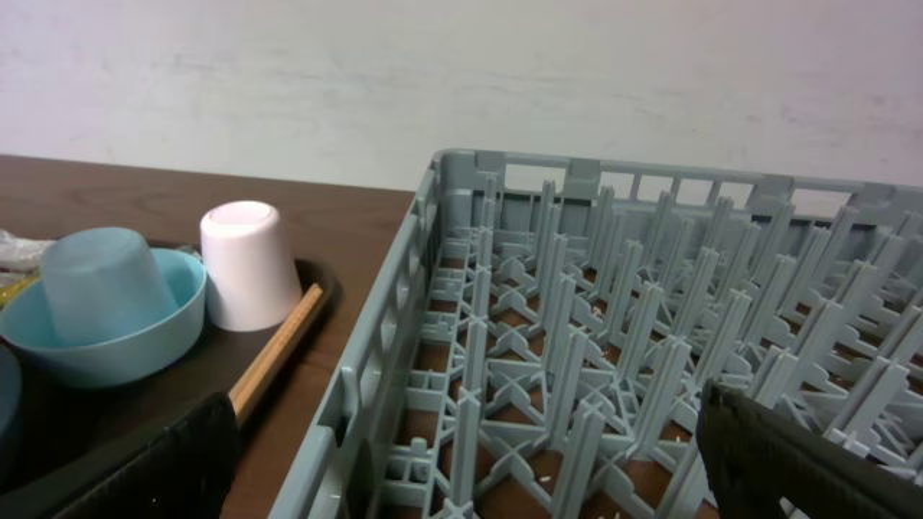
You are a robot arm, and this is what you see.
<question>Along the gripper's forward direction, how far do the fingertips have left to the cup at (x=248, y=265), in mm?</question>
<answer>232 millimeters</answer>
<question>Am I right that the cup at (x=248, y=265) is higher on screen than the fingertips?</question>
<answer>yes</answer>
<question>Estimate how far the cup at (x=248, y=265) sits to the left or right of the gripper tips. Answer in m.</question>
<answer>left 0.152 meters</answer>
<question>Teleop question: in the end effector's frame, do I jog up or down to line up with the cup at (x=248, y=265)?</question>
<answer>down</answer>
